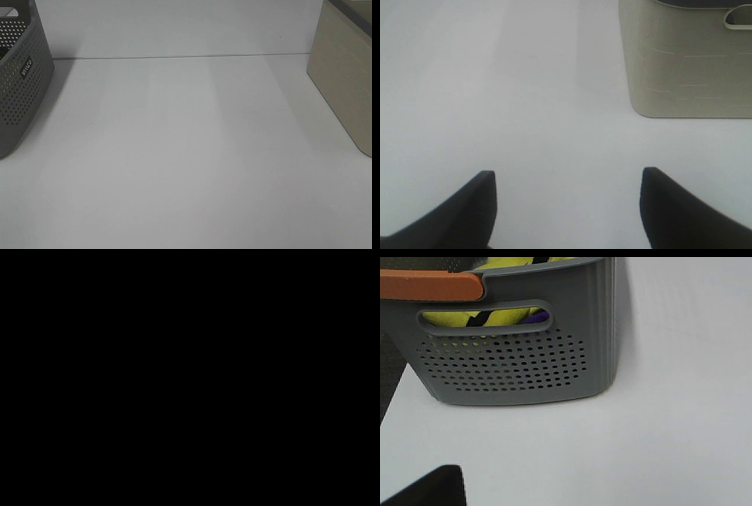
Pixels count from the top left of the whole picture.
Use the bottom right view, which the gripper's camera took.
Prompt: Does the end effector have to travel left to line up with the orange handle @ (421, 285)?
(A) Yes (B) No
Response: A

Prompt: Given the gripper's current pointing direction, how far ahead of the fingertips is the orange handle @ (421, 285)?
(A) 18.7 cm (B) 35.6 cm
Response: A

